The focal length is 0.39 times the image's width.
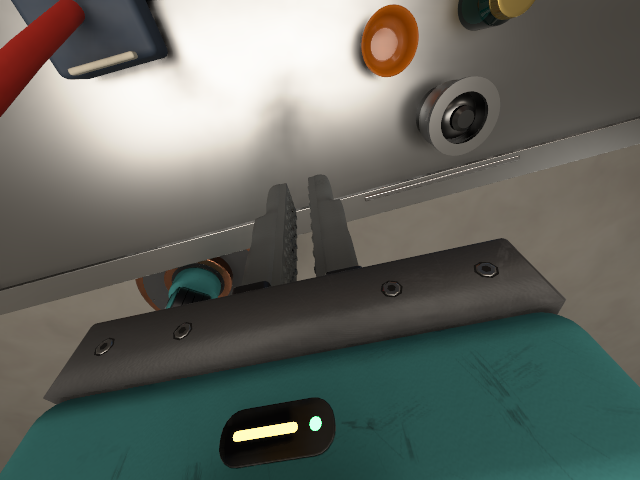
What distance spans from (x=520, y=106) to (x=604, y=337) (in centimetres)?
343.7

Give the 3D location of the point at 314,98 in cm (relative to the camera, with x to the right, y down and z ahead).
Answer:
(-1.0, -24.9, 47.2)

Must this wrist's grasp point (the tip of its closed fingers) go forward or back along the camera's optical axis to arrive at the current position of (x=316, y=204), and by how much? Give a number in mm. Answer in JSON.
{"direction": "back", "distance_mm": 30}

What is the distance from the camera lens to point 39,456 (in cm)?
4.9

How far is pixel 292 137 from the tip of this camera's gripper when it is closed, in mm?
391

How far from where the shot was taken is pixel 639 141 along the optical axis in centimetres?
58.4

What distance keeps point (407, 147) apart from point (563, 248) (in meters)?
2.119

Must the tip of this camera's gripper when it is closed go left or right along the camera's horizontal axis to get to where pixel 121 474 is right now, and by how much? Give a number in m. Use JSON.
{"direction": "left", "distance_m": 0.022}

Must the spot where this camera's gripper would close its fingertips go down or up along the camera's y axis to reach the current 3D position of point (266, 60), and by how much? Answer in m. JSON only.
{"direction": "up", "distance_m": 0.266}

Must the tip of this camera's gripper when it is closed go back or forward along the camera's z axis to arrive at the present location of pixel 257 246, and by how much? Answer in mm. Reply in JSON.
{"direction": "back", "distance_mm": 45}

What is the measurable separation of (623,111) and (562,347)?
0.830m

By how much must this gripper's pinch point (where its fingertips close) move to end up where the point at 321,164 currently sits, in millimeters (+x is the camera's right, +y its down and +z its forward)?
(13, -126, 384)

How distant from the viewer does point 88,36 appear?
34.8 cm

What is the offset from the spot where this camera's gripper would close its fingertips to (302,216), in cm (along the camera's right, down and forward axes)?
(-2.8, -2.6, 42.9)

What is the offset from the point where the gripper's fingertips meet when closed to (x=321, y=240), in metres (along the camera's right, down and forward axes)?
(0.011, 0.025, -0.050)

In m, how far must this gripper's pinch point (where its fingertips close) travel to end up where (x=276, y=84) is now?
0.391

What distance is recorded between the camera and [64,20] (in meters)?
0.294

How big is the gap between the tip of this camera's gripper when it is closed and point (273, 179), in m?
0.409

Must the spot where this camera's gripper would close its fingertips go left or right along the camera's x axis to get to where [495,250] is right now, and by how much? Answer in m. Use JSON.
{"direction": "right", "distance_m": 0.051}

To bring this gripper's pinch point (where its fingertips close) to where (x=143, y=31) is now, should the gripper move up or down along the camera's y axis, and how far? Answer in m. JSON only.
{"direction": "up", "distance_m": 0.250}
